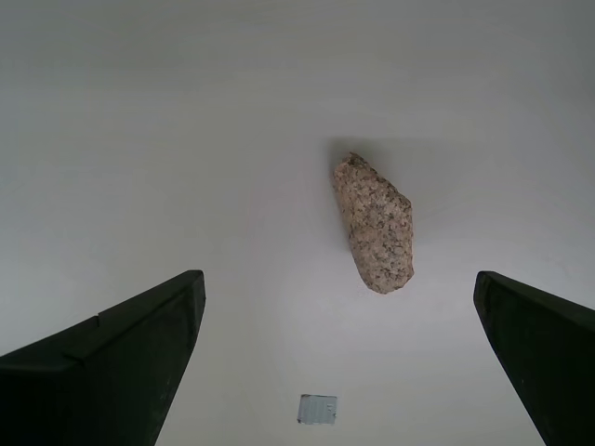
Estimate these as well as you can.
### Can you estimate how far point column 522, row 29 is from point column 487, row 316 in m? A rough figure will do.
0.15 metres.

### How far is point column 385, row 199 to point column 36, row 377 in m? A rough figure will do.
0.14 metres.

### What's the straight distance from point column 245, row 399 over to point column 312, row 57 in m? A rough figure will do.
0.21 metres.

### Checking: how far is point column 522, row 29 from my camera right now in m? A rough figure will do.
0.17 metres.

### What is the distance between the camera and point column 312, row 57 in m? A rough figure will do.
0.18 metres.

